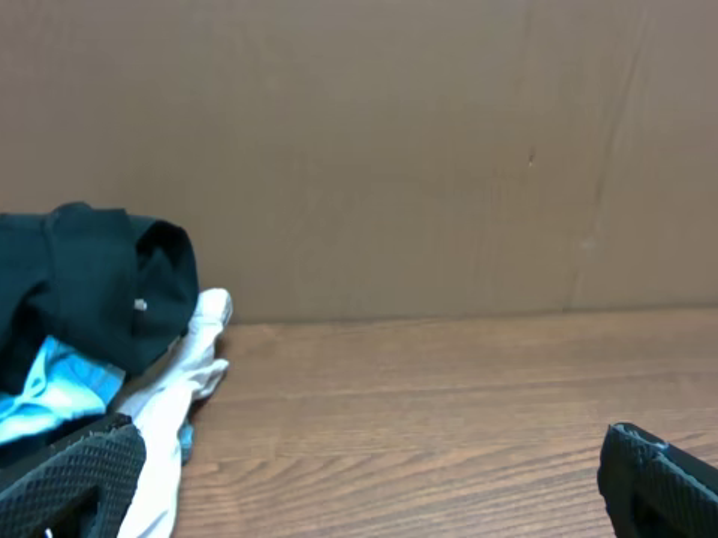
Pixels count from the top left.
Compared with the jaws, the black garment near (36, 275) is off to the left.
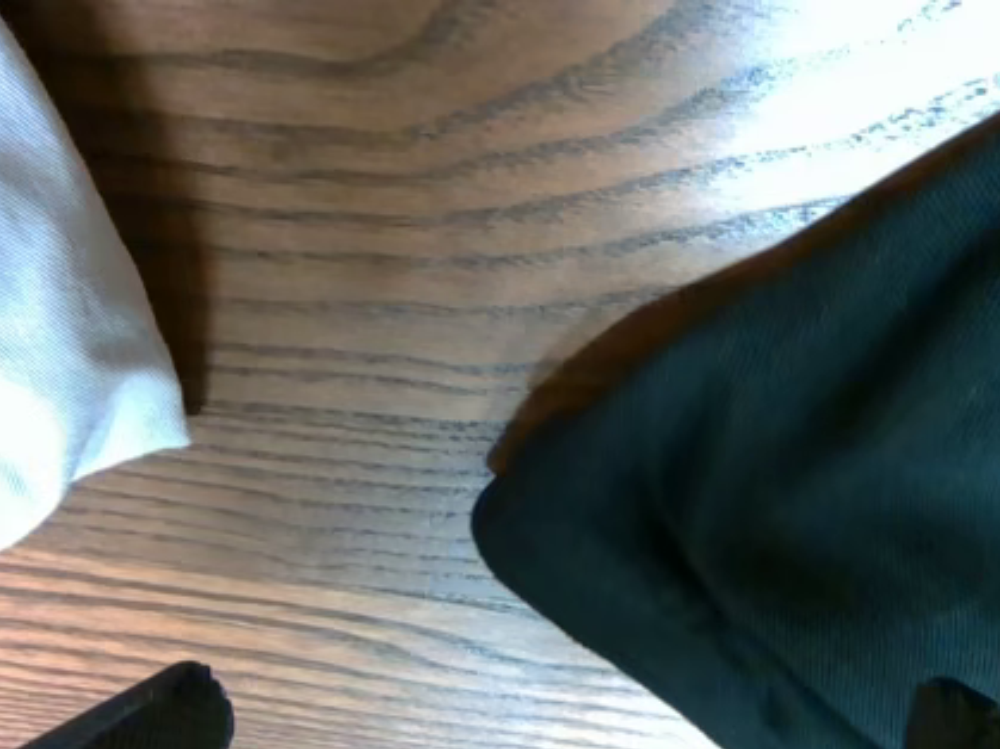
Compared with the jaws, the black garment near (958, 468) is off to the right.
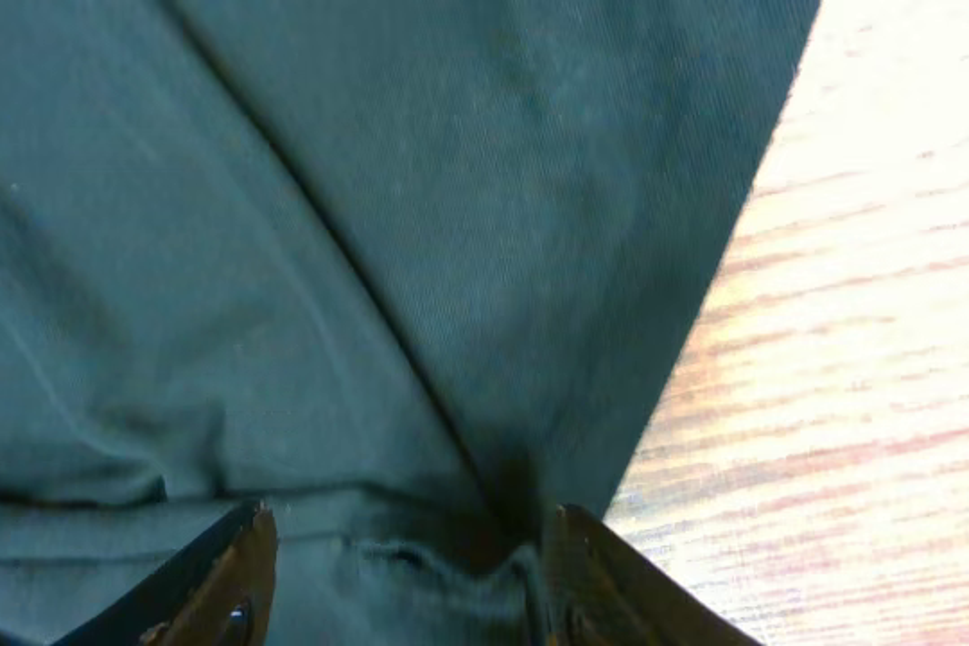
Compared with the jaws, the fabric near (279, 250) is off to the left.
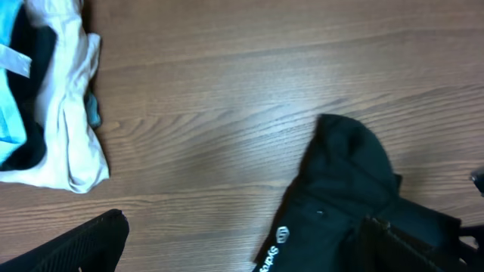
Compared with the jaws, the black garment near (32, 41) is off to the left.
